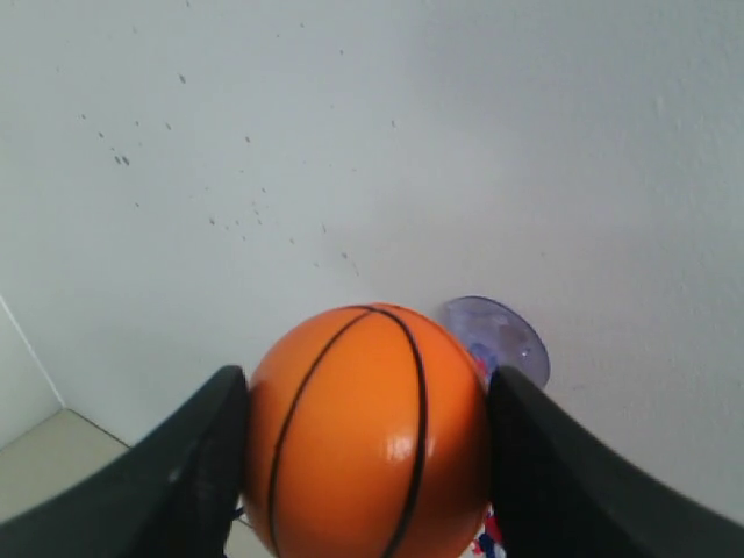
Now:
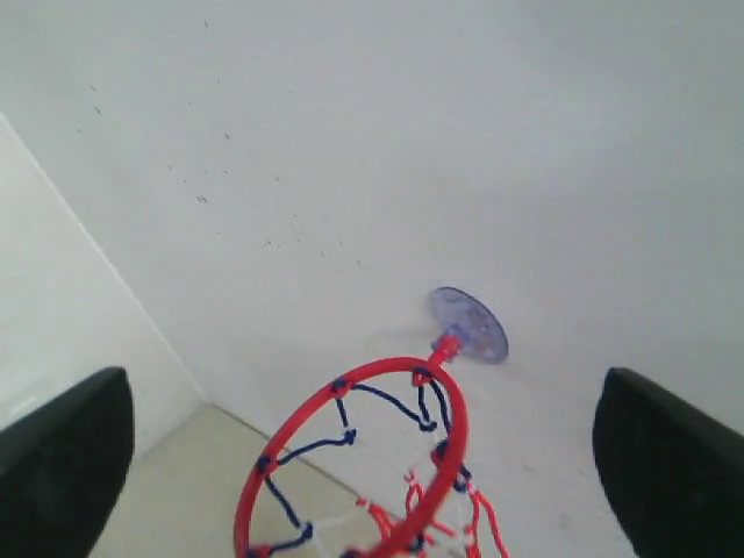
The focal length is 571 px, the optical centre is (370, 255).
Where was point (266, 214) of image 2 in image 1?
[219, 185]
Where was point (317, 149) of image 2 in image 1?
[328, 102]
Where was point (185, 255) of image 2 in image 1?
[77, 230]
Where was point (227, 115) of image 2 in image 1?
[191, 46]
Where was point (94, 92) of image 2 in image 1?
out of view
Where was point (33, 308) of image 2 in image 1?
out of view
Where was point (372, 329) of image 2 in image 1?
hidden
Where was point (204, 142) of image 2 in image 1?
[143, 82]
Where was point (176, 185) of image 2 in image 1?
[84, 138]
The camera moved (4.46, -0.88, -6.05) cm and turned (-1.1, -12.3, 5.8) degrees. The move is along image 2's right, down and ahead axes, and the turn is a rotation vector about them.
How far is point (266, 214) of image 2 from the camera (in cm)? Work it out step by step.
In image 1: (219, 185)
Lens distortion: small
With the camera's turn undone = (219, 185) rotated by (1.1, 12.3, -5.8) degrees = (338, 185)
Shift in x = 338 - 266 = 72 px
Pixels from centre = 338 - 370 = -32 px
Depth = (focal length * move right - pixels from centre * move ahead) / shift = (571 * 4.46 - (-32) * (-6.05)) / 72 = (2546.66 - 193.6) / 72 = 2353.06 / 72 = 32.7 cm
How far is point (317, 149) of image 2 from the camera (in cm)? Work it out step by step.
In image 1: (328, 102)
Lens distortion: small
With the camera's turn undone = (328, 102) rotated by (1.1, 12.3, -5.8) degrees = (435, 88)
Shift in x = 435 - 317 = 118 px
Pixels from centre = 435 - 370 = 65 px
Depth = (focal length * move right - pixels from centre * move ahead) / shift = (571 * 4.46 - 65 * (-6.05)) / 118 = (2546.66 - (-393.25)) / 118 = 2939.91 / 118 = 24.9 cm
